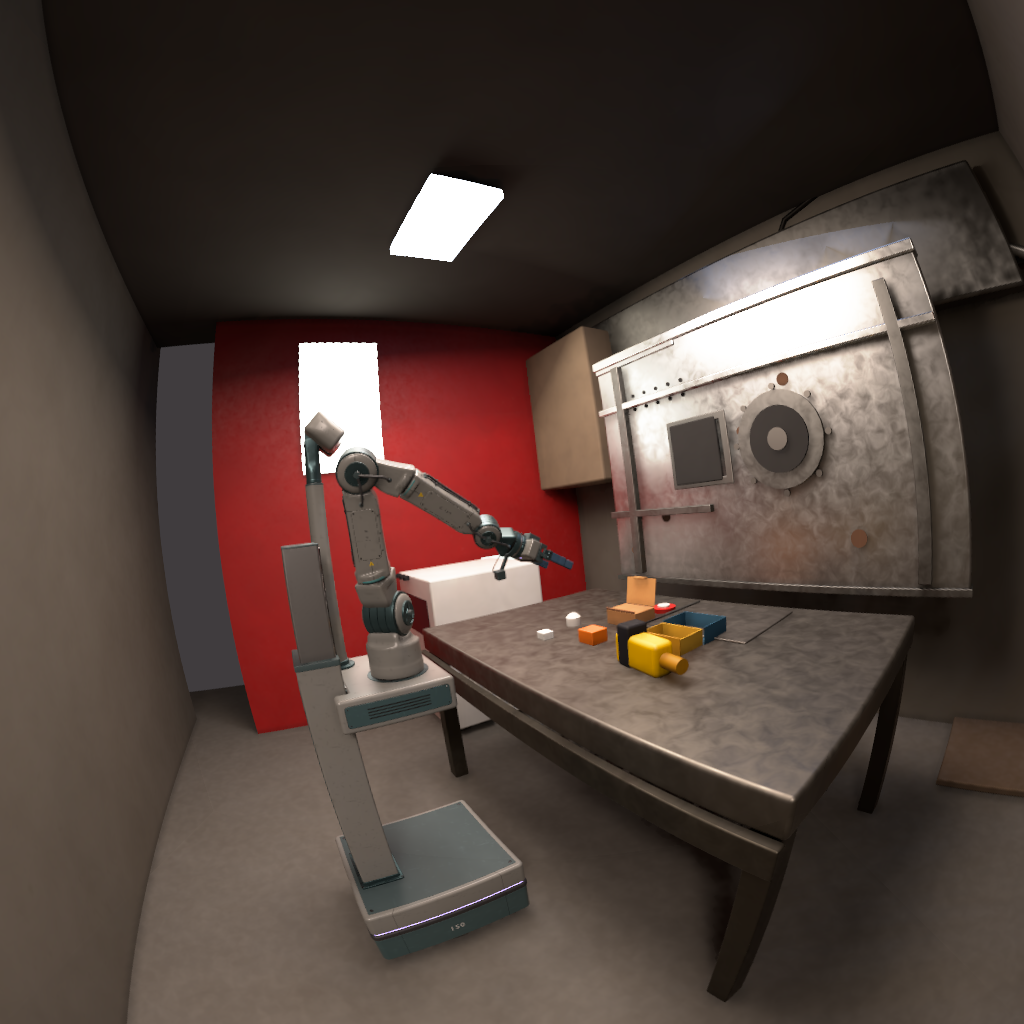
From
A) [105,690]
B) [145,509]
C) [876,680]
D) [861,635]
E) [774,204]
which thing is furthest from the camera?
[145,509]

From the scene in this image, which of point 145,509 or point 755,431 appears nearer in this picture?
point 755,431

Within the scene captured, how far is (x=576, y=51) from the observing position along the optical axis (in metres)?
0.88

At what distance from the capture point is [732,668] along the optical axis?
103.9cm

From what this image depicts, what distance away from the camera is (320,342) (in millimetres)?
2689

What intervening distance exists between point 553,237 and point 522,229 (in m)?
0.20

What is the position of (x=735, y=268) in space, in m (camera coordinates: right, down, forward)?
(1.265, -1.378, 2.019)

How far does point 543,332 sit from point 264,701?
3.54 meters

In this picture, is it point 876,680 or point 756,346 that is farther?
point 756,346

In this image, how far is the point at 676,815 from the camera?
2.167 feet

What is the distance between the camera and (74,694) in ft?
2.99

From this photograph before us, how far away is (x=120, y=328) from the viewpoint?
5.197 feet

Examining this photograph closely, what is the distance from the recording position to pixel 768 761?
601 millimetres

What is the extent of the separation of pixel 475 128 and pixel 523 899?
2684 millimetres

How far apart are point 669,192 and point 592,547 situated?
2.66 meters

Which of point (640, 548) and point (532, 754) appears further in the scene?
point (640, 548)

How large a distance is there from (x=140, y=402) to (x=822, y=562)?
3.85 meters

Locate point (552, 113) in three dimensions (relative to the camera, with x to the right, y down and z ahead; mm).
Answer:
(154, -1512, 1192)

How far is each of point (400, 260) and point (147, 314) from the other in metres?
1.68

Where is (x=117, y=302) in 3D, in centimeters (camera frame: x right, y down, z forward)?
(-207.7, -110.3, 147.7)

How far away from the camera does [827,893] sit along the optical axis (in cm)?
73.4

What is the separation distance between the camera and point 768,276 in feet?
6.09

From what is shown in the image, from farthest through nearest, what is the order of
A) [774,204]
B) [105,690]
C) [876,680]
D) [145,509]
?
[145,509], [774,204], [105,690], [876,680]
